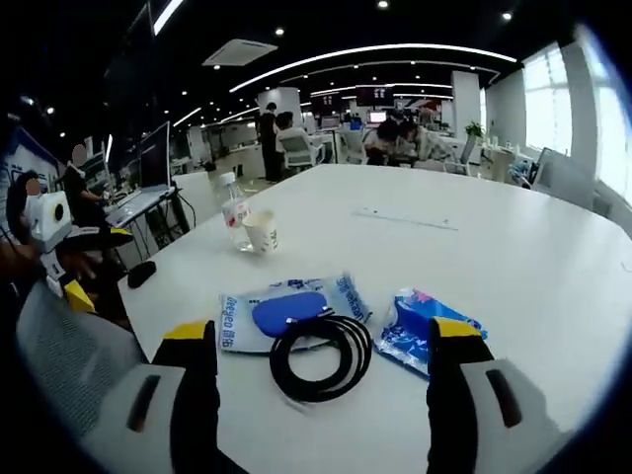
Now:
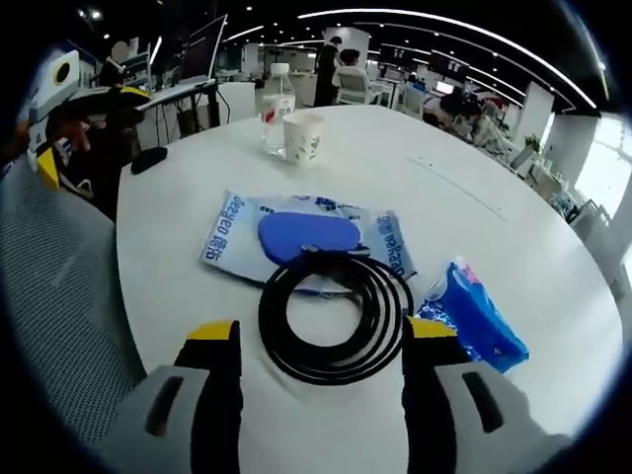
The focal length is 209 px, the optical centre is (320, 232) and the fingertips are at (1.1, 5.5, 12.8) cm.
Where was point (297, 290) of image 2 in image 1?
[292, 350]
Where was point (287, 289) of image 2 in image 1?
[285, 352]
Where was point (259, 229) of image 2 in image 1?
[253, 317]
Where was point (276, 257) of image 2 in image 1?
[272, 333]
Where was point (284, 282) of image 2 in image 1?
[282, 348]
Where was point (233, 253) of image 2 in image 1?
[241, 338]
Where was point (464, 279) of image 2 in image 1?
[411, 304]
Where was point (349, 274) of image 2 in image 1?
[324, 329]
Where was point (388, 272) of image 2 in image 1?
[349, 320]
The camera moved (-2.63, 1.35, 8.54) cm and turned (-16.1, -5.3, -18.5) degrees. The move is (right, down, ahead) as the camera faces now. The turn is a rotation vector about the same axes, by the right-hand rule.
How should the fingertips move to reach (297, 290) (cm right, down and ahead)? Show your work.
In image 1: (292, 350)
Lens distortion: too large to triangulate
Depth ≈ 18.2 cm
Right of the camera = (x − centre x) × depth ÷ focal length = (297 − 320) × 18.2 ÷ 209 = -2.0 cm
Down from the camera = (y − centre y) × depth ÷ focal length = (290 − 232) × 18.2 ÷ 209 = 5.1 cm
Offset = (right, down, depth) − fingertips = (-2.0, 5.1, 18.2) − (1.1, 5.5, 12.8) = (-3.1, -0.4, 5.4) cm
Between the fingers? no
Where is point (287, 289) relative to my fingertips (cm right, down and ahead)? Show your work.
In image 1: (285, 352)
Lens distortion: too large to triangulate
Depth ≈ 16.7 cm
Right of the camera ≈ -2.7 cm
Down from the camera ≈ 4.8 cm
Offset = (right, down, depth) − fingertips = (-2.7, 4.8, 16.7) − (1.1, 5.5, 12.8) = (-3.8, -0.7, 3.9) cm
Between the fingers? no
